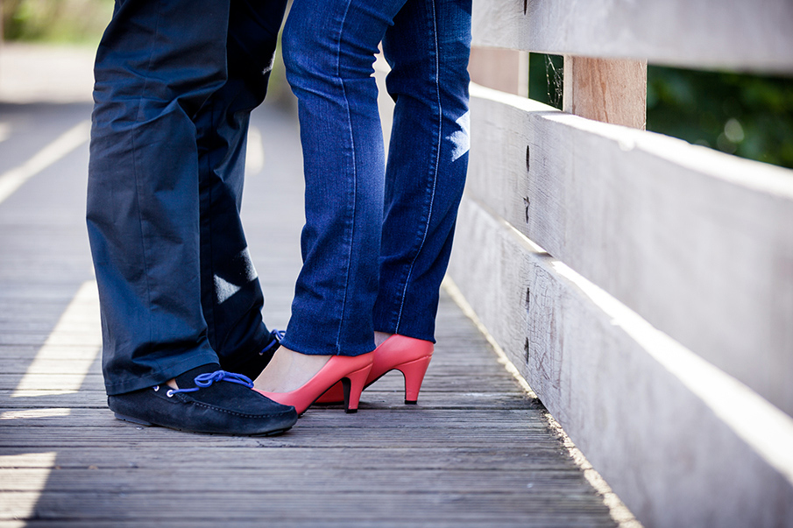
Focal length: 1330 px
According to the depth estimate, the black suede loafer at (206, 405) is 1.9 meters from the camera.
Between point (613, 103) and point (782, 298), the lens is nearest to point (782, 298).
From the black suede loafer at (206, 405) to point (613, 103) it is 0.7 meters.
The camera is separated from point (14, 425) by 2.0 meters.
